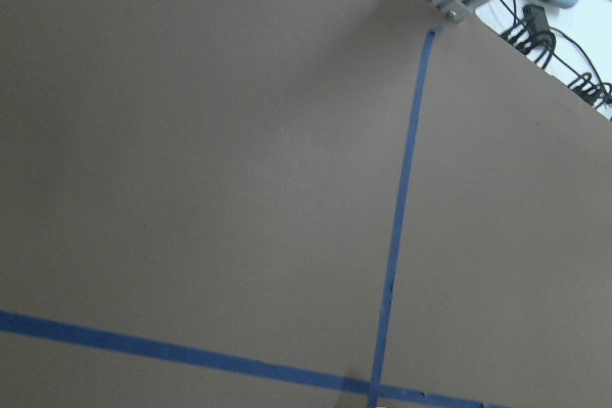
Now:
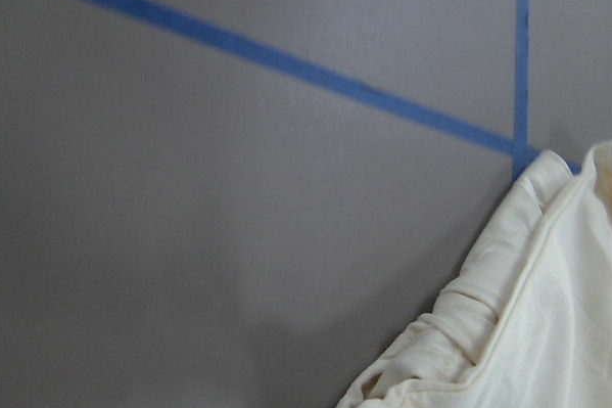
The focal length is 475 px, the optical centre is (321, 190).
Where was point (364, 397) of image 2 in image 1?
out of view
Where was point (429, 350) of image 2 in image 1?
out of view
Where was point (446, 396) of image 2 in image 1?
out of view
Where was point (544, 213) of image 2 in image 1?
out of view
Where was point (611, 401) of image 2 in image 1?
out of view
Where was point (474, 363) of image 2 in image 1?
out of view
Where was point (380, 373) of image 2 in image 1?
out of view
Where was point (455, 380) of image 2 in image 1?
out of view
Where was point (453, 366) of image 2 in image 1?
out of view
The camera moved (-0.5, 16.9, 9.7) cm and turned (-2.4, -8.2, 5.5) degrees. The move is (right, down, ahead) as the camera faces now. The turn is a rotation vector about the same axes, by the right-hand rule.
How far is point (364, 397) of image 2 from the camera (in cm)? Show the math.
Match in image 1: out of view, so can't triangulate
Depth by eye ≈ 20.2 cm
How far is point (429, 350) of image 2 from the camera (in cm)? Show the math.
Match in image 1: out of view, so can't triangulate
Depth by eye ≈ 20.8 cm
